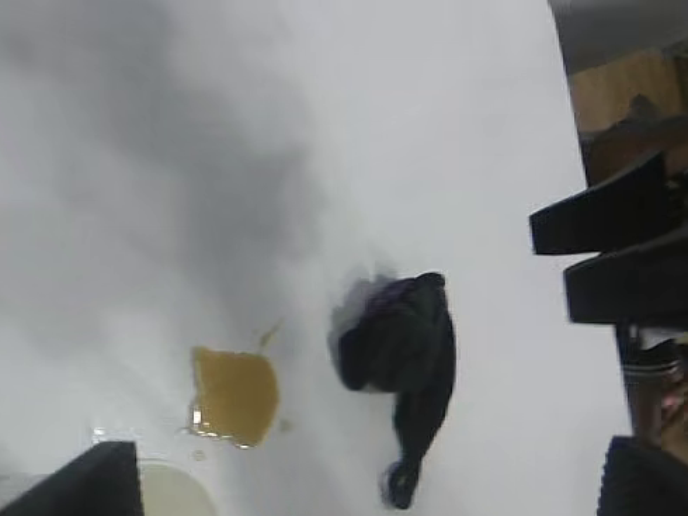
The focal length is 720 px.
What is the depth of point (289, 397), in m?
0.374
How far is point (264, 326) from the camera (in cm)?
36.4
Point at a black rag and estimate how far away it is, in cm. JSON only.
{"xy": [399, 352], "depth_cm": 39.8}
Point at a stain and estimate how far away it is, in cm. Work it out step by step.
Position in the image: (236, 401)
Edges: (234, 443), (236, 353)
Apparent size = √((236 - 234)² + (443 - 353)²) = 90 px
Physical size ≈ 4.3 cm
Depth = focal length × physical size / apparent size = 720 × 4.3 / 90 = 34.4 cm
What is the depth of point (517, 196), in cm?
59.0
